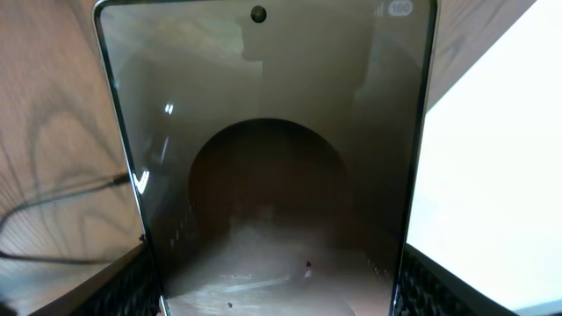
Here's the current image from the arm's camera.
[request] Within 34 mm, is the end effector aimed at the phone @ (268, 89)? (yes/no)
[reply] no
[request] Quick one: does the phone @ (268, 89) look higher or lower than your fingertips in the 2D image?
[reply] higher
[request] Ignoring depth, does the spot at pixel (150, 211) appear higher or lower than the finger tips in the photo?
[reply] higher
